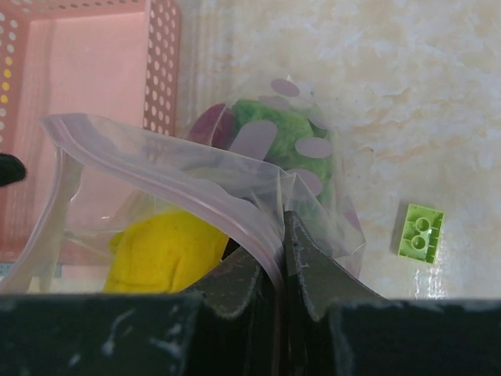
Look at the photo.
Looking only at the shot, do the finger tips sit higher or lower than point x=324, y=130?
In the shot, the finger tips appear lower than point x=324, y=130.
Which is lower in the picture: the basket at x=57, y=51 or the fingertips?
The fingertips are lower in the picture.
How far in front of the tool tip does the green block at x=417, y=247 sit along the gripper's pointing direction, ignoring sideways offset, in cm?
Still 8.7 centimetres.
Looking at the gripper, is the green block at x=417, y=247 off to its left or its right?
My answer: right.
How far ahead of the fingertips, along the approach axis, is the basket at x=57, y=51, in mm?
Roughly 312 millimetres ahead of the tips.
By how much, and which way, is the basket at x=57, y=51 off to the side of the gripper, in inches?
Estimate: 10.5 inches to the left.
